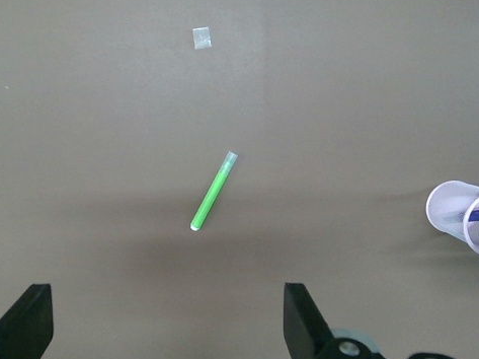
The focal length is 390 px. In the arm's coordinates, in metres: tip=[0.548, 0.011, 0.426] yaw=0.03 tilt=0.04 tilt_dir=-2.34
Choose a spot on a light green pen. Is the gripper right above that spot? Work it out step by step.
Light green pen: at (232, 156)
Going straight down, the gripper lands at: (194, 151)
Offset right in the picture ≈ 0.057 m
Offset up in the picture ≈ -0.008 m
Picture right, in the arm's axes = (cos(yaw), sin(yaw)) = (cos(0.03), sin(0.03)) = (1.000, 0.030)
Picture up, in the arm's axes = (-sin(yaw), cos(yaw)) = (-0.030, 1.000)
Move = offset right * picture right + offset up * picture up = 0.057 * (1.000, 0.030) + (-0.008) * (-0.030, 1.000) = (0.057, -0.006) m
Target = tip + move = (0.548, 0.011) + (0.057, -0.006) = (0.605, 0.005) m
Distance to move = sqrt(0.057^2 + (-0.006)^2) = 0.057 m
Lined up (within 0.02 m)? 0.057 >= 0.02, so no
